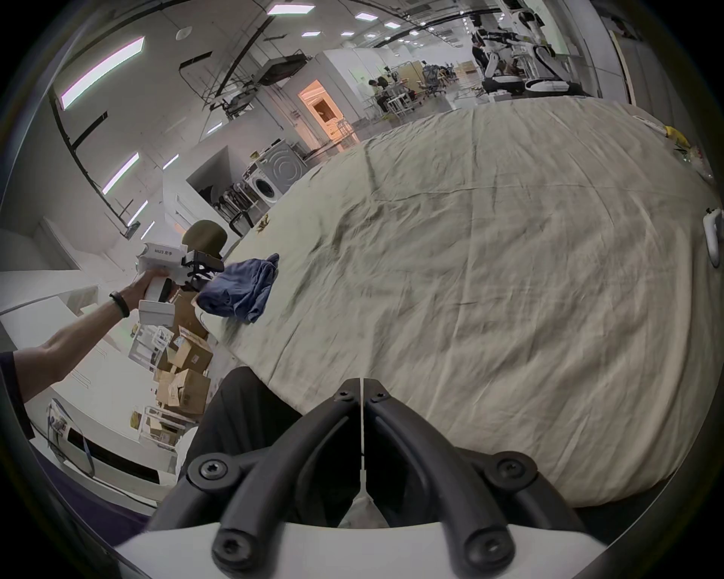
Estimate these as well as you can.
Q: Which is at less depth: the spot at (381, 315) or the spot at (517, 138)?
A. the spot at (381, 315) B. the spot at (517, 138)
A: A
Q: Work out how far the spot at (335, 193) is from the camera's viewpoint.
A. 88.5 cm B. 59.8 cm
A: B
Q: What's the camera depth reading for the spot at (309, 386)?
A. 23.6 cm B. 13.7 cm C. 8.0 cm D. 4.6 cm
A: A
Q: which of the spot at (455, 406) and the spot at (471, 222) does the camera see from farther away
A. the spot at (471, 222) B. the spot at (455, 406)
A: A
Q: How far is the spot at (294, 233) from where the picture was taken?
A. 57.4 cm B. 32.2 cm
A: A
